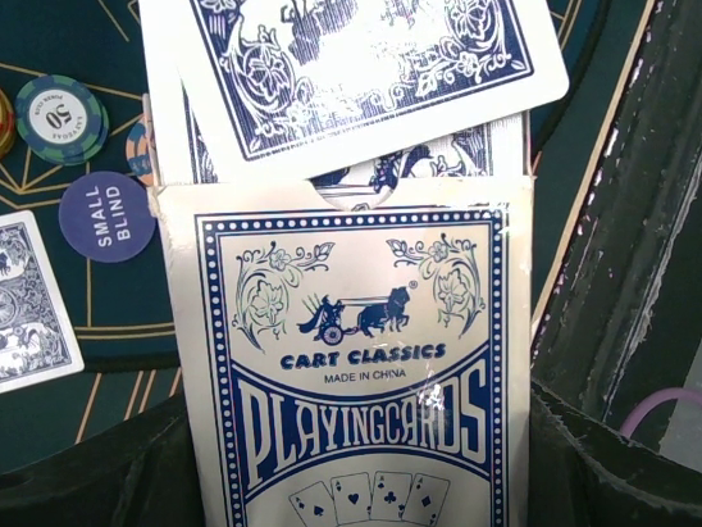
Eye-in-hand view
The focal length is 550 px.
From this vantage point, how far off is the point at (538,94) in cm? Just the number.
9.7

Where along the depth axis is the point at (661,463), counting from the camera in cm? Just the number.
7.5

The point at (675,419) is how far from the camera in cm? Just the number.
34.5

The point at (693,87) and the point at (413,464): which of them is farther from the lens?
point at (693,87)

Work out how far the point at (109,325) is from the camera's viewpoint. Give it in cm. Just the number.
30.7

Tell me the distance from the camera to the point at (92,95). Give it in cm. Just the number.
28.8

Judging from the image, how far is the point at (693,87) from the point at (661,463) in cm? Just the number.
33.9

